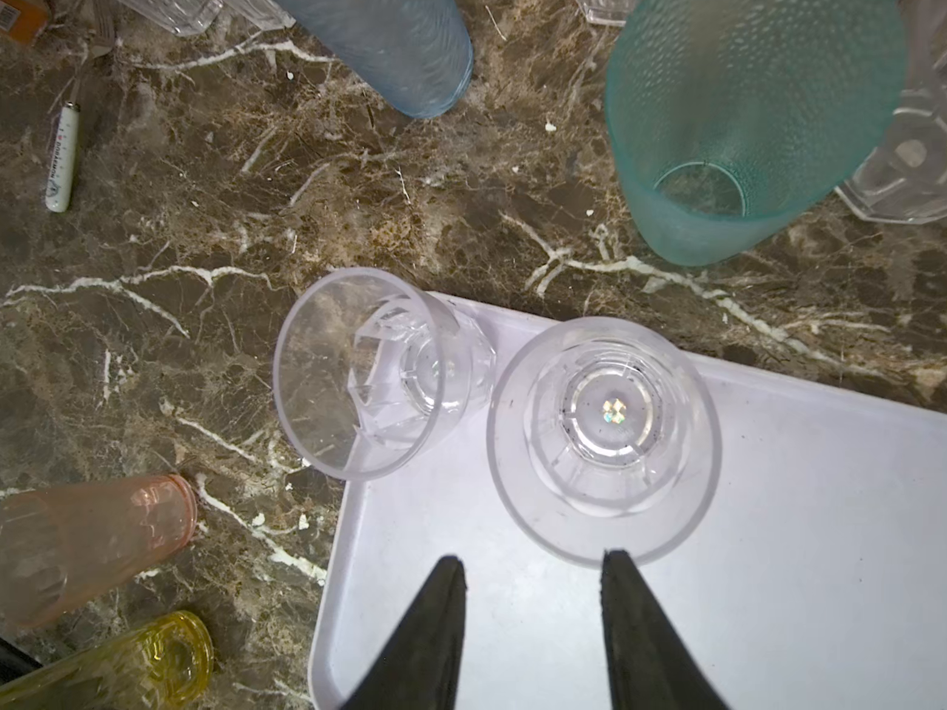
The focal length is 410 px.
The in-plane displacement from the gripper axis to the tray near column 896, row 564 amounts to 17.6 centimetres to the right and 9.0 centimetres down.
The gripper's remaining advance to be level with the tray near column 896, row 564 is 6.7 centimetres.
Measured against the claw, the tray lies right.
